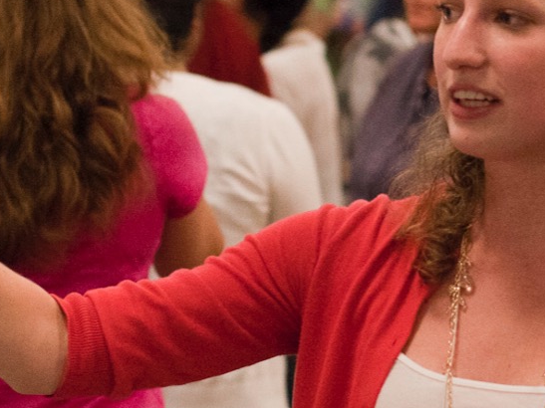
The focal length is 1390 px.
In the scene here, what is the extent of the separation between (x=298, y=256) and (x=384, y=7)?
3126 mm

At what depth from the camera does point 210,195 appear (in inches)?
93.3

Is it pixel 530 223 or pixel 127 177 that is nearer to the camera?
pixel 530 223

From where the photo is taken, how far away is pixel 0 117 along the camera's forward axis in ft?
5.70

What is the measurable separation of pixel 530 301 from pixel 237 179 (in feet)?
3.26

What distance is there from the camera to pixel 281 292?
154 centimetres

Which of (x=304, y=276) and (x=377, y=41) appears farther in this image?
(x=377, y=41)

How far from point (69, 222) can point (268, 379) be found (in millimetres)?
674

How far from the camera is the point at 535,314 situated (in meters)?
1.44

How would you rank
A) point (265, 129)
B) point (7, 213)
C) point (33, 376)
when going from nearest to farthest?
1. point (33, 376)
2. point (7, 213)
3. point (265, 129)

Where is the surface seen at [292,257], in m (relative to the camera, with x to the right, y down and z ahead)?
(0.02, 0.06, 1.54)

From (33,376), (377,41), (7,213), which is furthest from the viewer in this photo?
(377,41)

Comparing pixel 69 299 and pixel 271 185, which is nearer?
pixel 69 299

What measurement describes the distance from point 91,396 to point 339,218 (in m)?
0.35

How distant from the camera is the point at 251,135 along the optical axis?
238cm

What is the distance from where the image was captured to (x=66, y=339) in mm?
1483

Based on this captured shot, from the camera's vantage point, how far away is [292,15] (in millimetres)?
3418

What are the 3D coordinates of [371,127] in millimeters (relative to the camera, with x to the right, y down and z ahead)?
(194, -150, 2742)

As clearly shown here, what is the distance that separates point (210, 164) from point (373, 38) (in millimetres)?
1237

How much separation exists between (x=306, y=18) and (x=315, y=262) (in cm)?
270

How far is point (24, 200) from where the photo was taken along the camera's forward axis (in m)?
1.75

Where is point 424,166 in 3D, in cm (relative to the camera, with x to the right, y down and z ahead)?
(18, -4, 164)

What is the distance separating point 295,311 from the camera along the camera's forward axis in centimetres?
155
